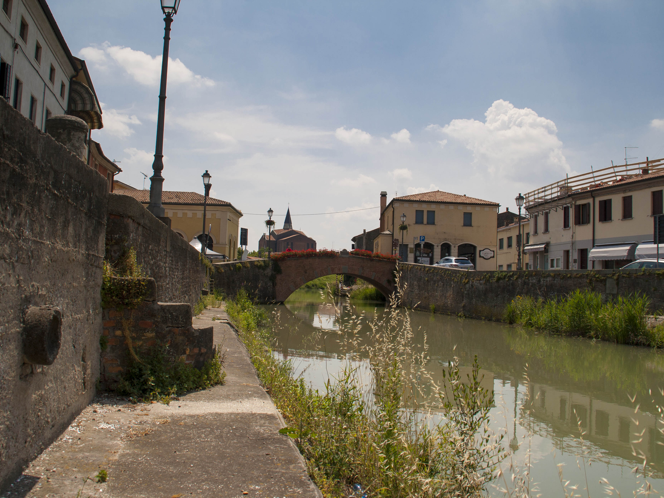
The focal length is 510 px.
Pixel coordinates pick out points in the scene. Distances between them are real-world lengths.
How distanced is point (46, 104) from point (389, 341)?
17.3 meters

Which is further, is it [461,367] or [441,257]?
[441,257]

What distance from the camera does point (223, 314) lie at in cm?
1158

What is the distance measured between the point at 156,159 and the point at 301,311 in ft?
60.3

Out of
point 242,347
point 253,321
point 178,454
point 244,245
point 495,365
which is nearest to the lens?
point 178,454

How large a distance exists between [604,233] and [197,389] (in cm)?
2459

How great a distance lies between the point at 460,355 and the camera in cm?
1184

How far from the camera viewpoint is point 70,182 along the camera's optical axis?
347cm

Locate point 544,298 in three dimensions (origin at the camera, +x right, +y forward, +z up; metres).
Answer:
(7.48, 17.82, -1.73)

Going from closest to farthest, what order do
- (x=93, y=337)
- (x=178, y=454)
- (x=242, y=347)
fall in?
(x=178, y=454), (x=93, y=337), (x=242, y=347)

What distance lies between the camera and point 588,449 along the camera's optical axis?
577 centimetres

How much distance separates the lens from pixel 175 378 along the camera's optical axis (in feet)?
15.6

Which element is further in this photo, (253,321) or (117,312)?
(253,321)

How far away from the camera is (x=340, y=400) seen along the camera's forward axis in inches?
197

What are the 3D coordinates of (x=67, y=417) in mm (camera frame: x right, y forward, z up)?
(-1757, 3451, -1117)

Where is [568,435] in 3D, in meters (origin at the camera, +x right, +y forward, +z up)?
(2.90, 6.22, -2.30)

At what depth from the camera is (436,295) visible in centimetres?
2423

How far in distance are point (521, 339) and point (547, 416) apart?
26.2ft

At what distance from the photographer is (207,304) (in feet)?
44.8

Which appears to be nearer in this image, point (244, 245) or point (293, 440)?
point (293, 440)

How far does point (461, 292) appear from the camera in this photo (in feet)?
73.2

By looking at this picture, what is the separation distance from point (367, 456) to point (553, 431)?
3.85 metres

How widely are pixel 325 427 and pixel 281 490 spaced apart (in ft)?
4.39
